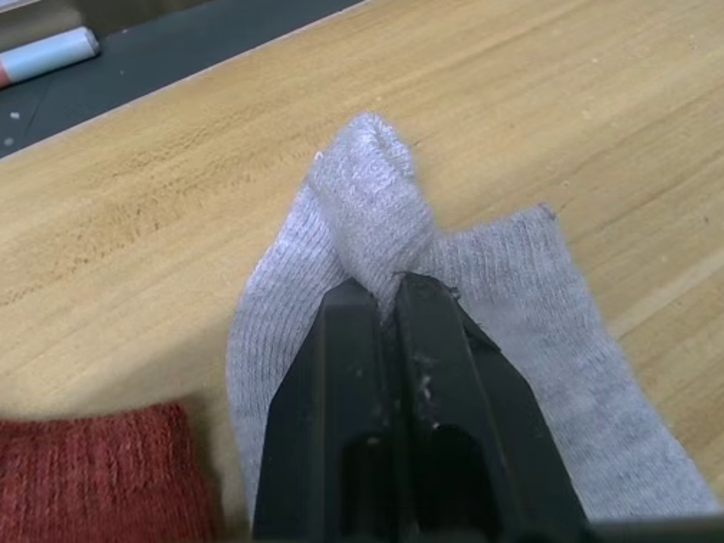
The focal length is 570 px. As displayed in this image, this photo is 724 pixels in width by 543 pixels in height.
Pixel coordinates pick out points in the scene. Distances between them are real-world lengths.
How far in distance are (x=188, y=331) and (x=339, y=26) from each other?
0.287 feet

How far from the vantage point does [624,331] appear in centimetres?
11.0

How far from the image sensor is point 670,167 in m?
0.129

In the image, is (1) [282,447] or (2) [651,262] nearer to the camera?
(1) [282,447]

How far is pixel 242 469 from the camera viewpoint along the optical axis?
9.5 cm

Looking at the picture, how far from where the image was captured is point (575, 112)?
0.136 meters

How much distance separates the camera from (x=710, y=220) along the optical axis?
0.404ft

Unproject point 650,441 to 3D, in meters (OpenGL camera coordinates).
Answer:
(0.051, -0.030, -0.100)

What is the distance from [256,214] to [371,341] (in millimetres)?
54

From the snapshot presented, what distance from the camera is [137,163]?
123mm

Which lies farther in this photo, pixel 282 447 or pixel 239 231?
pixel 239 231

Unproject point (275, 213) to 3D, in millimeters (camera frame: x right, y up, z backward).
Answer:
(-18, 12, -120)

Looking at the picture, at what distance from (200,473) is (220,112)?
3.14 inches

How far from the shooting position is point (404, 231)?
0.100m

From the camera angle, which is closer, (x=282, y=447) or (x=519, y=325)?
(x=282, y=447)

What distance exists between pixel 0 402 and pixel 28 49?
2.994 ft

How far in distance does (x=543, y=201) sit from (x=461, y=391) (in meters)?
0.069

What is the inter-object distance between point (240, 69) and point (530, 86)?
7.1 centimetres

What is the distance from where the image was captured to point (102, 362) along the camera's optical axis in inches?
4.10

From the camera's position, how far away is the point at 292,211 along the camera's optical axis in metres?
0.109

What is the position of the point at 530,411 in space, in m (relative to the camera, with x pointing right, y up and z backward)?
(0.021, -0.017, -0.069)
